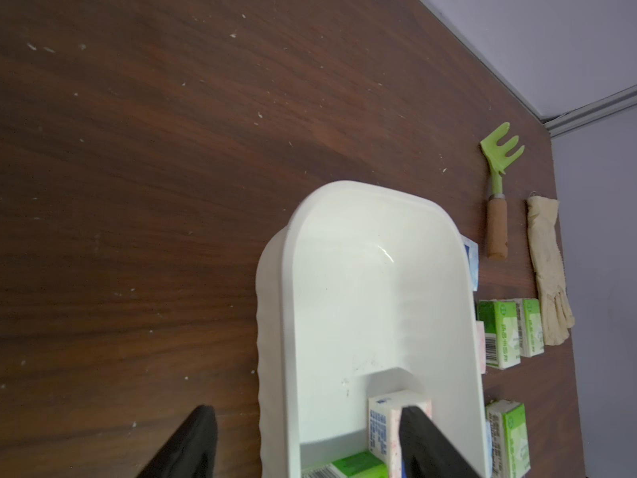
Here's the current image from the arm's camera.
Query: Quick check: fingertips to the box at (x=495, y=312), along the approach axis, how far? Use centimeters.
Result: Around 19.3 centimeters
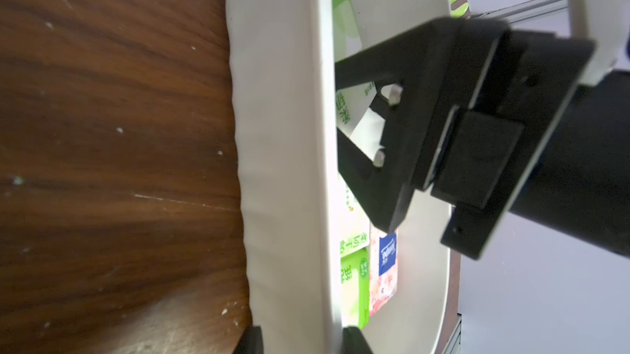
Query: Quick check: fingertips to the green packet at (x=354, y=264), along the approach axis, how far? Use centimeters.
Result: Around 5.9 centimeters
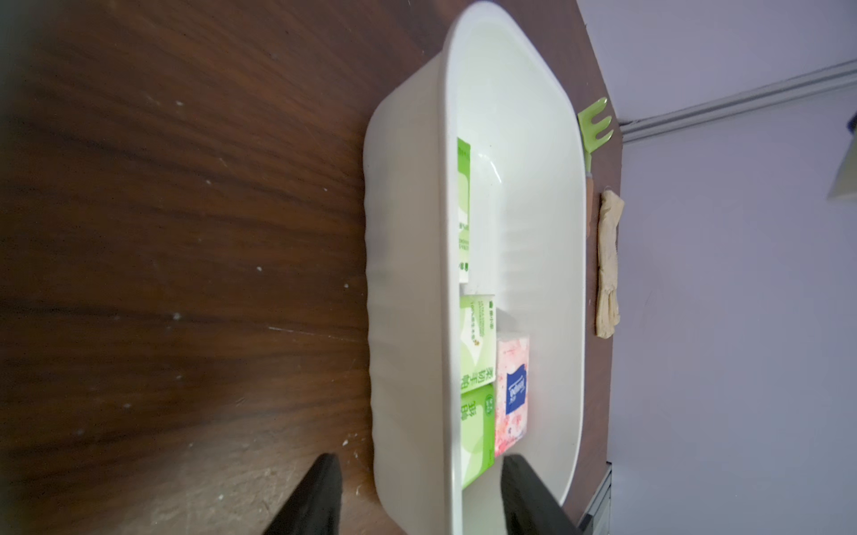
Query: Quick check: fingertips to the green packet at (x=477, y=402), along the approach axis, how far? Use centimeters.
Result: Around 6.8 centimeters
